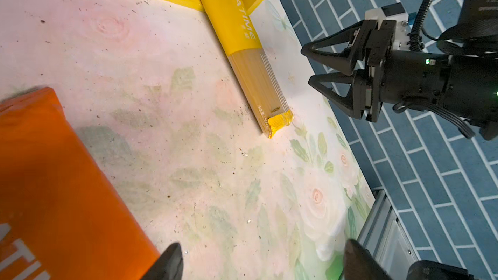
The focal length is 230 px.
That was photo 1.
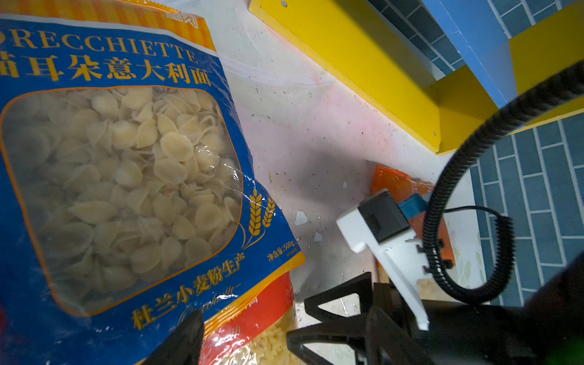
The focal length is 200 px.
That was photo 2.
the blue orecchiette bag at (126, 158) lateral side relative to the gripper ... left
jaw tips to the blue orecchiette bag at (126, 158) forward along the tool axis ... 7 cm
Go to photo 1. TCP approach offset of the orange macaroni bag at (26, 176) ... 5 cm
